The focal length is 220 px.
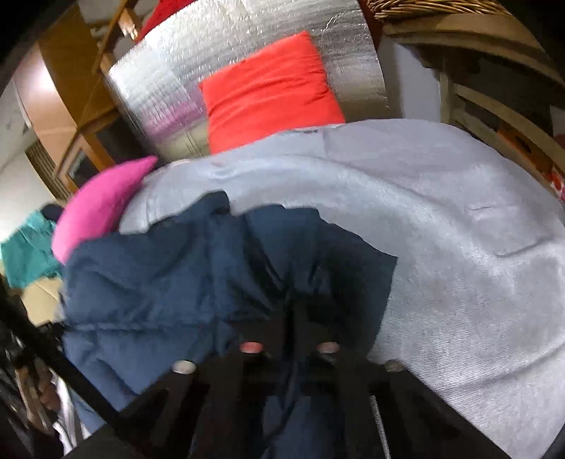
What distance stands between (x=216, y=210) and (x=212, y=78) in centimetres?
60.0

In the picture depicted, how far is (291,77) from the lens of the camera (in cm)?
45.2

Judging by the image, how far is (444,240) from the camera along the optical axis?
0.17m

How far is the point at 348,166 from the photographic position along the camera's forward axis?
0.924 feet

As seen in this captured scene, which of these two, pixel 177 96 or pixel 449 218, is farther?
pixel 177 96

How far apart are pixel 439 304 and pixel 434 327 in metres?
0.02

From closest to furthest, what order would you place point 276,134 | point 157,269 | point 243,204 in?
point 157,269 < point 243,204 < point 276,134

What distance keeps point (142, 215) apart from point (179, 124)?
1.656 ft

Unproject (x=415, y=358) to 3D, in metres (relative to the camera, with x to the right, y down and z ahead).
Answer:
(0.096, 0.082, 0.126)

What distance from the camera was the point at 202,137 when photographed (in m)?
0.76

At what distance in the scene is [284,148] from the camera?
411mm

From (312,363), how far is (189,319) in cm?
11.3

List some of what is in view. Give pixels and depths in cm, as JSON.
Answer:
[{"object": "bed cover", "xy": [459, 230], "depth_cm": 16.6}]

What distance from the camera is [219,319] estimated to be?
0.14m

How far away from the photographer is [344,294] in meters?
0.15

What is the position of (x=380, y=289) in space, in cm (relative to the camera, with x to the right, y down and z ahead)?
(7.4, 3.2, 15.6)

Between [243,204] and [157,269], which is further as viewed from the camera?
[243,204]

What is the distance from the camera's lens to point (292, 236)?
17.1 centimetres
